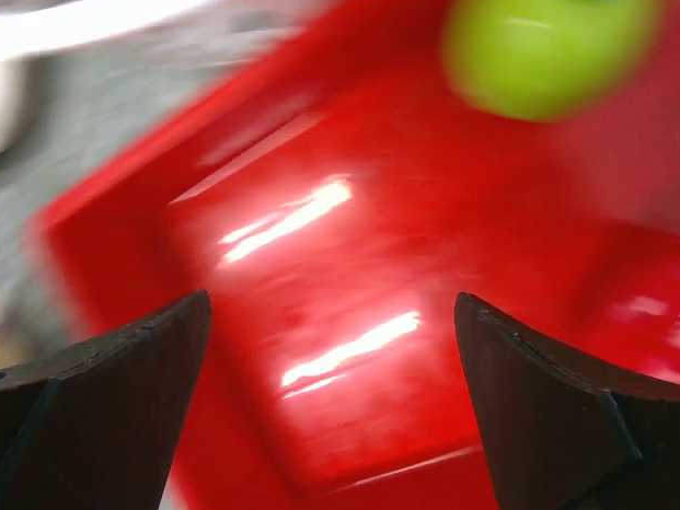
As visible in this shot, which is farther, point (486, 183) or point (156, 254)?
point (156, 254)

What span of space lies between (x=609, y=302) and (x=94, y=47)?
1.253 ft

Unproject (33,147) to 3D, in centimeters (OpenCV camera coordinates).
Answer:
(-25.0, -8.8, 35.0)

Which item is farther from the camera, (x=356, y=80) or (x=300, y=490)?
(x=300, y=490)

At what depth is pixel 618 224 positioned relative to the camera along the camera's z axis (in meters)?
0.245

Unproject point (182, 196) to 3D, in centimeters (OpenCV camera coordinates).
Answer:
(-11.5, -4.3, 31.4)

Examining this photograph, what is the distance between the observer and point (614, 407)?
0.200 ft

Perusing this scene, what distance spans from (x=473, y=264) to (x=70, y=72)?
12.99 inches

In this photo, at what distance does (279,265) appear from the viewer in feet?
1.004

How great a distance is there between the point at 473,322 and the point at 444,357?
167mm

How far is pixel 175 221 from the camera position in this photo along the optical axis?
0.321m

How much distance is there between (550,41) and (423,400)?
227 mm

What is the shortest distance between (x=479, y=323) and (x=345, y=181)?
176 mm

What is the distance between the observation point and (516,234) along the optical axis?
26.0cm

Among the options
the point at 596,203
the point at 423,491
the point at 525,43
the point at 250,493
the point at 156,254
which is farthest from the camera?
the point at 156,254

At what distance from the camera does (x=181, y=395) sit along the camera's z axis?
126 millimetres

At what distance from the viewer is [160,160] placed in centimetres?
24.3

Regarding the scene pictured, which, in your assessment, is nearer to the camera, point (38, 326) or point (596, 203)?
point (596, 203)

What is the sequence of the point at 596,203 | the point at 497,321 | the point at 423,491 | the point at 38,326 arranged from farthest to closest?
the point at 38,326, the point at 423,491, the point at 596,203, the point at 497,321

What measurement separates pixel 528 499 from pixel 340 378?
226 millimetres

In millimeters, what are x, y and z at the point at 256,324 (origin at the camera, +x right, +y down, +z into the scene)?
(-62, 51, 320)

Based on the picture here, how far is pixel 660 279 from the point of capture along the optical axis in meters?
0.200

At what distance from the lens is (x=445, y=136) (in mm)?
260
